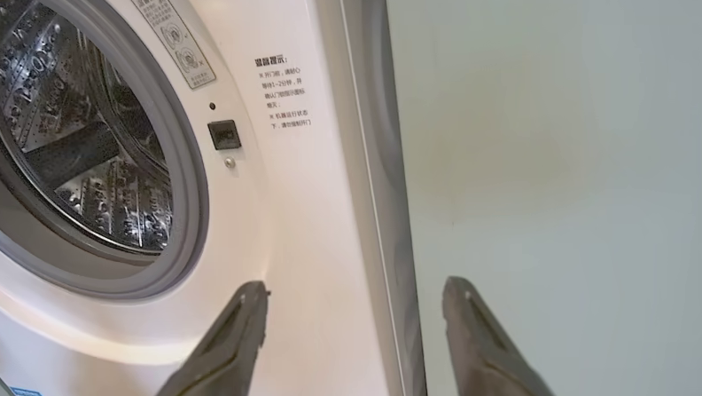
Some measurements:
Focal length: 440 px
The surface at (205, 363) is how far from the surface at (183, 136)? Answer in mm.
roughly 298 mm
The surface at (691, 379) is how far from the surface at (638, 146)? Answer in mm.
roughly 215 mm
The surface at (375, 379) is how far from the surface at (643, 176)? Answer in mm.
roughly 281 mm
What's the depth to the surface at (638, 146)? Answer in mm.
Around 260 mm.
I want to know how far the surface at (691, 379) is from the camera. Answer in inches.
Approximately 13.0 in.
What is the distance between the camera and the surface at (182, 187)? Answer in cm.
Maybe 36.3 cm.
